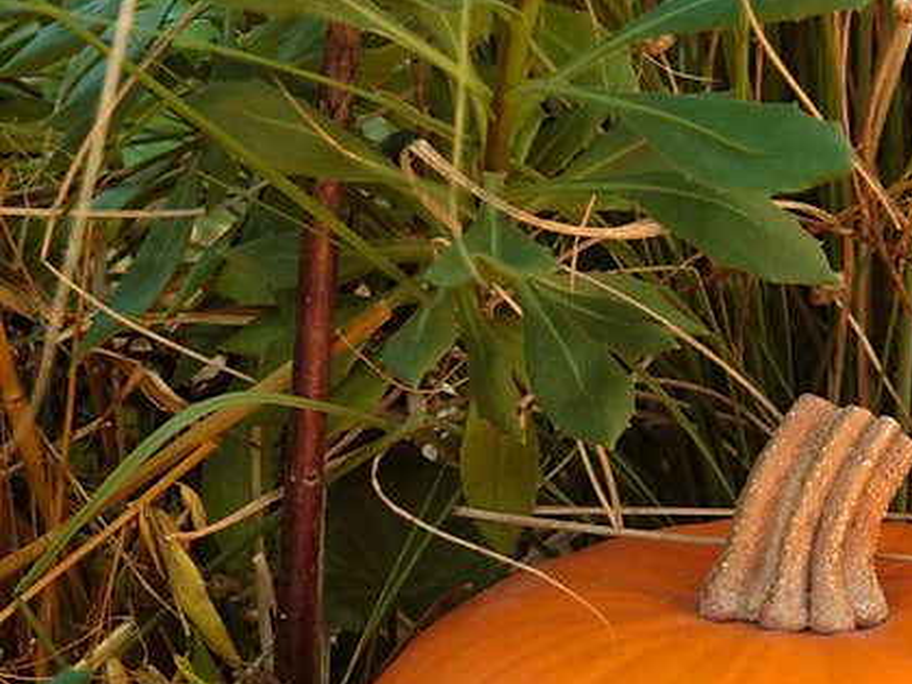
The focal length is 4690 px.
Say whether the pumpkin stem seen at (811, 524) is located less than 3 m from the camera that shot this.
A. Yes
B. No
A. Yes
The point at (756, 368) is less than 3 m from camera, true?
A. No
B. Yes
B. Yes
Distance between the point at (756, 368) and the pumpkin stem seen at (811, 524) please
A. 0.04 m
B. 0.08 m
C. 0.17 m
C. 0.17 m
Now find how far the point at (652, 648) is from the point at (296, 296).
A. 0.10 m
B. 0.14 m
B. 0.14 m
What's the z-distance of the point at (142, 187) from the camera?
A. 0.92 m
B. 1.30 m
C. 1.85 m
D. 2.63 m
B. 1.30 m
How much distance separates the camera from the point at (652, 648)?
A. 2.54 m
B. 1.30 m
B. 1.30 m
